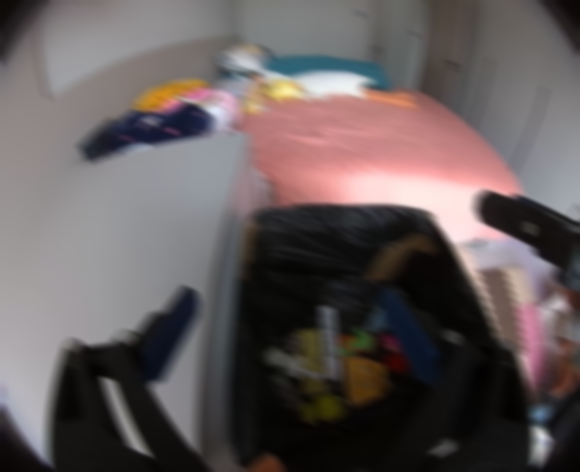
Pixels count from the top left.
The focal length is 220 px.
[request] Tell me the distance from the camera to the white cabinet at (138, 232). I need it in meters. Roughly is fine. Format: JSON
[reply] {"answer_m": 0.22}
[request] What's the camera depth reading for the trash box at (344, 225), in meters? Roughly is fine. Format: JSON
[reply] {"answer_m": 0.36}
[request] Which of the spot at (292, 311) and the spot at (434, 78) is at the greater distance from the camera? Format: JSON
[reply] {"answer": "spot at (434, 78)"}
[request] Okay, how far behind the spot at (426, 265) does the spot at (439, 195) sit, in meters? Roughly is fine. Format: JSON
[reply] {"answer_m": 0.44}
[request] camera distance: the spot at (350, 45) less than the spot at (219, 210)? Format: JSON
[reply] {"answer": false}
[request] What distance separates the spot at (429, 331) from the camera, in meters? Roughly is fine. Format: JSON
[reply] {"answer_m": 0.06}
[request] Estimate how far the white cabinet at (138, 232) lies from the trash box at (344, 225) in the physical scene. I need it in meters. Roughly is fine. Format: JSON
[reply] {"answer_m": 0.31}
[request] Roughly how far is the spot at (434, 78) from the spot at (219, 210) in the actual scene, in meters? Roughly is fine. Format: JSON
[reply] {"answer_m": 3.06}
